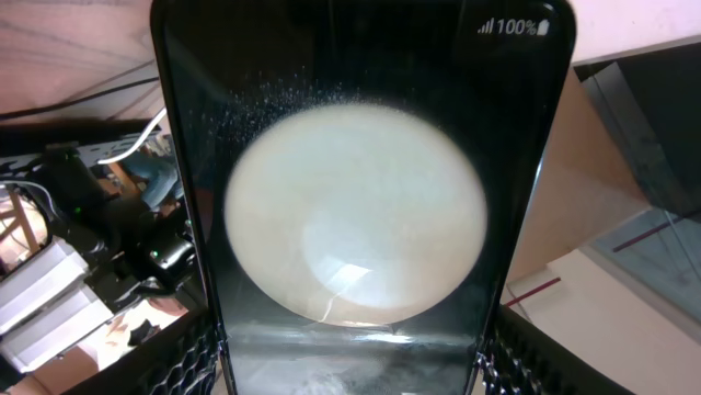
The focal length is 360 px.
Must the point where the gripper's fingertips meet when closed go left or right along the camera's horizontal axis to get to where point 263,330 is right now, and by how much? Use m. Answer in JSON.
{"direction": "left", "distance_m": 0.021}

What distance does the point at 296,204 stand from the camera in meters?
0.073

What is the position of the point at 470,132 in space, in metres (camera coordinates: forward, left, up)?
(0.067, -0.022, 0.012)

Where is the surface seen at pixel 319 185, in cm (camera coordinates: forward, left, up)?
(7.1, 0.7, 0.2)

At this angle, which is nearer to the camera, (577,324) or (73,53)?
(73,53)

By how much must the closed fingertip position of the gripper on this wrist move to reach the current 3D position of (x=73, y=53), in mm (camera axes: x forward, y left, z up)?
(227, 255, 166)

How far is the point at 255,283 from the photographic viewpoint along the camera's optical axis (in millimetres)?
82

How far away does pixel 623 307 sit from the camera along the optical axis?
2.307 metres

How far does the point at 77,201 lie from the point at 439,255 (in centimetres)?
46.1

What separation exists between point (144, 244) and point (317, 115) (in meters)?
0.413

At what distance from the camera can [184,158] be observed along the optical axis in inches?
2.83

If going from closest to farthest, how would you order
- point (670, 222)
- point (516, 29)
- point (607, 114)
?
point (516, 29) < point (607, 114) < point (670, 222)

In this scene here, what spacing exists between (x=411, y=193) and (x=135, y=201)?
1.519 ft

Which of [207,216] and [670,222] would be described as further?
[670,222]

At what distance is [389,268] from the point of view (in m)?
0.078

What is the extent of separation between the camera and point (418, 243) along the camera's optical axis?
7.6 centimetres

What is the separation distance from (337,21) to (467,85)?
25mm

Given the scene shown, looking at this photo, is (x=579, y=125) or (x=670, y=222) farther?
(x=670, y=222)

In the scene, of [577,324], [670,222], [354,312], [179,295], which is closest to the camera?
[354,312]

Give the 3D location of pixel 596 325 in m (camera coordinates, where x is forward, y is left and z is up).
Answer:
(2.324, -1.604, -0.841)

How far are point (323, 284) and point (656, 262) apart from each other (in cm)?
328.3

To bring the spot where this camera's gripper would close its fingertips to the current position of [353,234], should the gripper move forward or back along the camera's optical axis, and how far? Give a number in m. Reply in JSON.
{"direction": "back", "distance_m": 0.020}

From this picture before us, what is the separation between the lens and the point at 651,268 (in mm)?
2496

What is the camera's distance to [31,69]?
307mm

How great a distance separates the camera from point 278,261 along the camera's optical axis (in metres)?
0.078

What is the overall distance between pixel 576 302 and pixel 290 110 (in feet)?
9.935

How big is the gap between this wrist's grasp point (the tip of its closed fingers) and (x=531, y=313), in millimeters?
3008
